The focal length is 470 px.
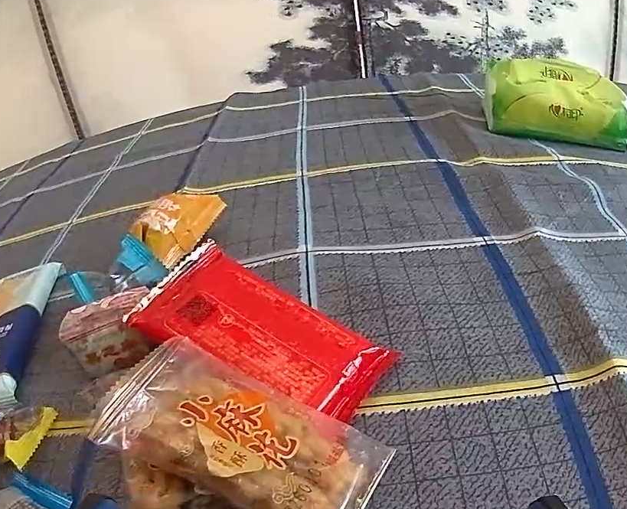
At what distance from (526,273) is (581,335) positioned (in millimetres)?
51

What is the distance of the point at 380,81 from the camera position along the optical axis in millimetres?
579

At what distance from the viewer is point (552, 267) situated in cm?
23.4

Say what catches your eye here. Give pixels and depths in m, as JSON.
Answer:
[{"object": "red packet", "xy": [259, 332], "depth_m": 0.197}]

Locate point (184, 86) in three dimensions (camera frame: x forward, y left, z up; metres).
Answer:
(0.736, 0.210, 0.290)

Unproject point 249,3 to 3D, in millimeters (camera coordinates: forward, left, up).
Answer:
(661, 98, 400)

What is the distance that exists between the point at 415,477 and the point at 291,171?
27.5 cm

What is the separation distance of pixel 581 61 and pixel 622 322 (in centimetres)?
75.7

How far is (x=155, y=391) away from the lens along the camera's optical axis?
6.20 inches

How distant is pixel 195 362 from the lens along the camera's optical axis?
0.558 ft

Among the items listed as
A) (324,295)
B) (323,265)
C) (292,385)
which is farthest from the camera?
(323,265)

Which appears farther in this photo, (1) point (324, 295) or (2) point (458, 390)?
(1) point (324, 295)

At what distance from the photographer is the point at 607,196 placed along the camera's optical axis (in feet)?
0.983

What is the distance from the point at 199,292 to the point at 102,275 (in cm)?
7.3

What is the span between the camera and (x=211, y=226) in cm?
32.3

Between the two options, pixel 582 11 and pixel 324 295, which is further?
pixel 582 11

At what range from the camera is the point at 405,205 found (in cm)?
31.1

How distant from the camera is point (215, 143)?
1.509 feet
